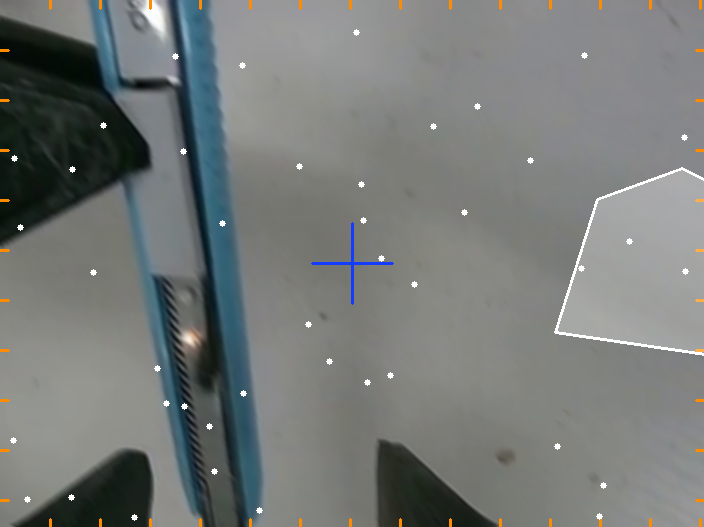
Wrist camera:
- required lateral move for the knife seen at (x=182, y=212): left
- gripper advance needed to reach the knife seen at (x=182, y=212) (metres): 0.023
